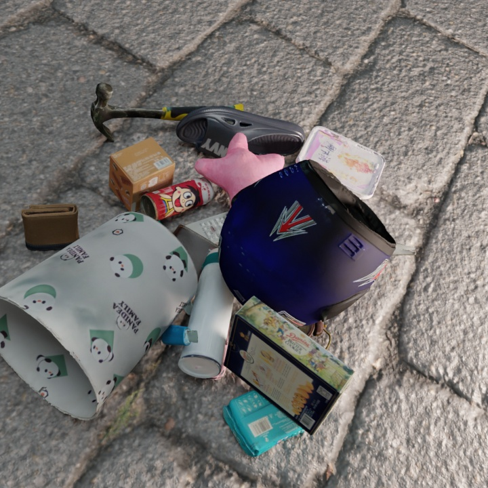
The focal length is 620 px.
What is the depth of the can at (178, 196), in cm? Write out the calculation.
Edges: (140, 210), (217, 187)
Real size parallel to the image plane: about 15.1 cm
Apparent size = sqrt((217 - 140)^2 + (210 - 187)^2) = 80 px
Distance = focal length * real size / apparent size = 620 * 15.1 / 80 = 117.0 cm
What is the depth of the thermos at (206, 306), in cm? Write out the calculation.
Edges: (217, 248), (188, 374)
Real size parallel to the image plane: about 21.3 cm
Apparent size = sqrt((217 - 188)^2 + (374 - 248)^2) = 129 px
Distance = focal length * real size / apparent size = 620 * 21.3 / 129 = 102.4 cm
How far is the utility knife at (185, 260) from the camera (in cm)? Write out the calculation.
Edges: (181, 224), (188, 316)
Real size parallel to the image plane: about 16.5 cm
Apparent size = sqrt((188 - 181)^2 + (316 - 224)^2) = 92 px
Distance = focal length * real size / apparent size = 620 * 16.5 / 92 = 111.2 cm
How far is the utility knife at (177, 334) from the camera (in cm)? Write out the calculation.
Edges: (161, 336), (198, 338)
Real size parallel to the image plane: about 5.6 cm
Apparent size = sqrt((198 - 161)^2 + (338 - 336)^2) = 37 px
Distance = focal length * real size / apparent size = 620 * 5.6 / 37 = 93.8 cm
